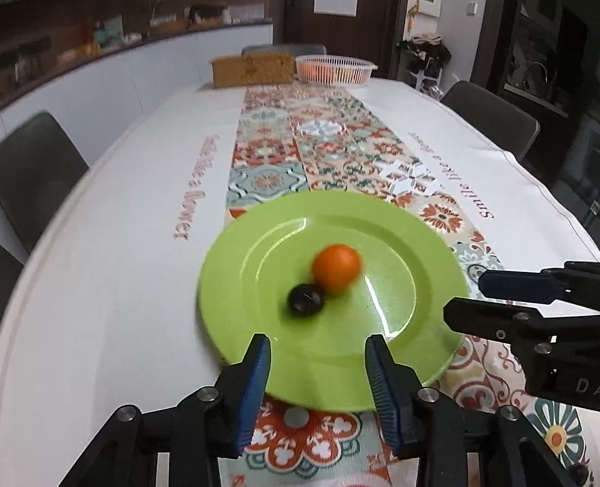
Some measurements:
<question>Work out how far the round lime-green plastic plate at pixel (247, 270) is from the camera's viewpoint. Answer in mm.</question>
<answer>229 millimeters</answer>
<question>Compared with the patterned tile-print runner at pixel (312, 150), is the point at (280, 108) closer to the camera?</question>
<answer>no</answer>
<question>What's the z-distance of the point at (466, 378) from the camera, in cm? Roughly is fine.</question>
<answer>17 centimeters</answer>
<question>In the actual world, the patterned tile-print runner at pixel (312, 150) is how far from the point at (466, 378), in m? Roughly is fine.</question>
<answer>0.36 meters</answer>
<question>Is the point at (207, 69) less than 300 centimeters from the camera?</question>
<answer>yes</answer>
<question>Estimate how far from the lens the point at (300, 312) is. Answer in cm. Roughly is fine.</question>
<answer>19 centimeters</answer>
